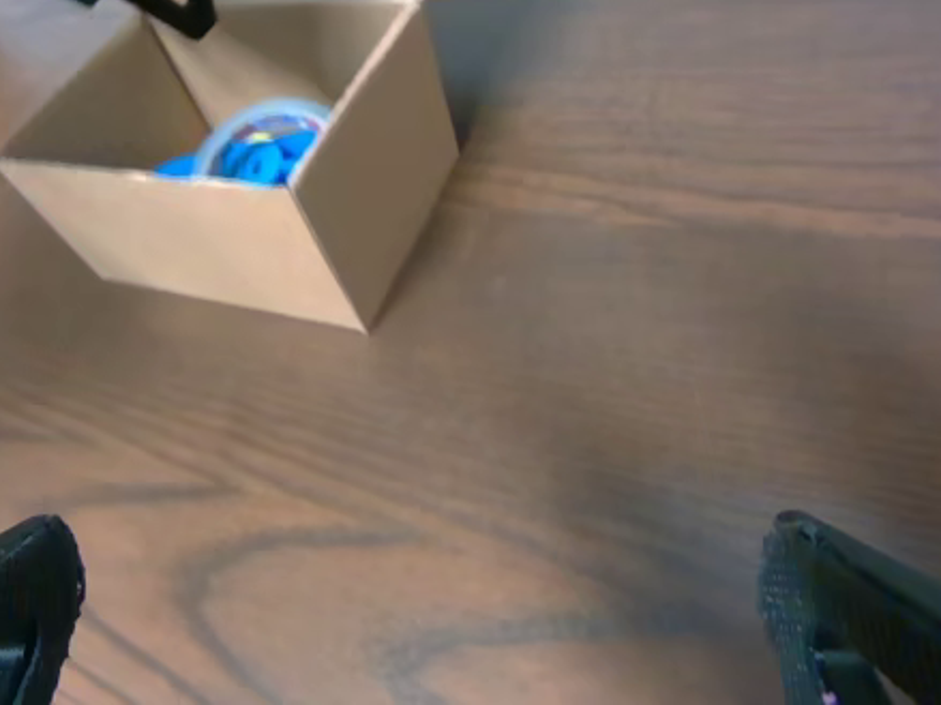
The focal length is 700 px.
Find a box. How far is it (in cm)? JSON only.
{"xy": [294, 251], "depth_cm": 30.9}
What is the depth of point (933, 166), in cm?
32.1
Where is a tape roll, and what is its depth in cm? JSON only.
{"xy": [260, 144], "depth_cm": 37.7}
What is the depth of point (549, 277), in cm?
34.0
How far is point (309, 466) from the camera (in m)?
0.310
